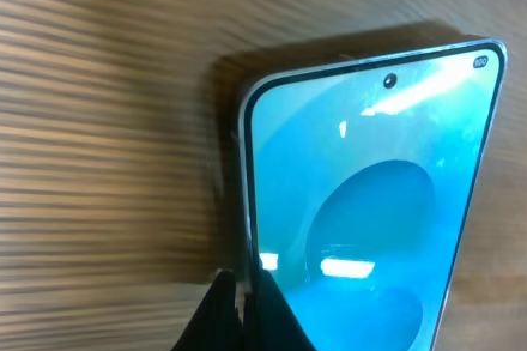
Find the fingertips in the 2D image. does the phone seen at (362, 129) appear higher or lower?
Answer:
higher
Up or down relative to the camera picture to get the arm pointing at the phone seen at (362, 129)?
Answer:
up
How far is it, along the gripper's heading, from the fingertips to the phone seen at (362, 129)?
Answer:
approximately 1.0 cm
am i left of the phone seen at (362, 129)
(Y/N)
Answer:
Y
